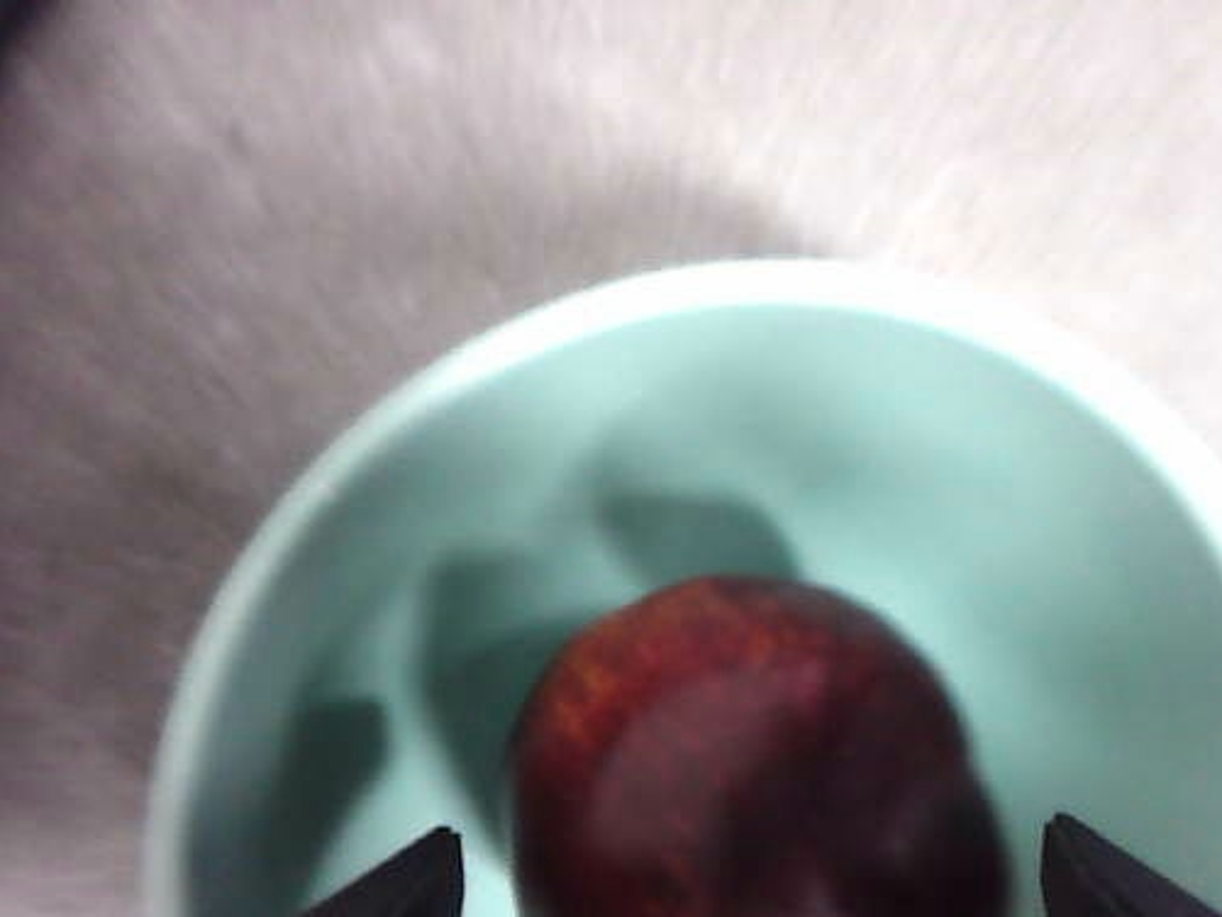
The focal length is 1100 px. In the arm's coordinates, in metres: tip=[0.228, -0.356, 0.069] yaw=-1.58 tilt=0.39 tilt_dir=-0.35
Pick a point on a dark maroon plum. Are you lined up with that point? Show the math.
Dark maroon plum: at (752, 842)
Going straight down, the gripper lands at: (766, 853)
Gap right in the picture ≈ -0.003 m
Gap up in the picture ≈ 0.004 m
Picture right, in the arm's axes = (cos(yaw), sin(yaw)) = (cos(-1.58), sin(-1.58)) = (-0.009, -1.000)
Picture up, in the arm's axes = (-sin(yaw), cos(yaw)) = (1.000, -0.009)
Move = gap right · picture right + gap up · picture up = -0.003 · (-0.009, -1.000) + 0.004 · (1.000, -0.009) = (0.004, 0.003) m
Target = tip + move = (0.228, -0.356) + (0.004, 0.003) = (0.232, -0.353) m
Distance to move = √(0.004² + 0.003²) = 0.005 m
Lined up (within 0.02 m)? 0.005 < 0.02, so yes
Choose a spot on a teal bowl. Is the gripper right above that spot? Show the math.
Teal bowl: at (1069, 525)
Going straight down, the gripper lands at: (766, 853)
Gap right in the picture ≈ 0.040 m
Gap up in the picture ≈ 0.037 m
Picture right, in the arm's axes = (cos(yaw), sin(yaw)) = (cos(-1.58), sin(-1.58)) = (-0.009, -1.000)
Picture up, in the arm's axes = (-sin(yaw), cos(yaw)) = (1.000, -0.009)
Move = gap right · picture right + gap up · picture up = 0.040 · (-0.009, -1.000) + 0.037 · (1.000, -0.009) = (0.037, -0.040) m
Target = tip + move = (0.228, -0.356) + (0.037, -0.040) = (0.265, -0.396) m
Distance to move = √(0.037² + (-0.040)²) = 0.054 m
Lined up (within 0.02 m)? 0.054 ≥ 0.02, so no
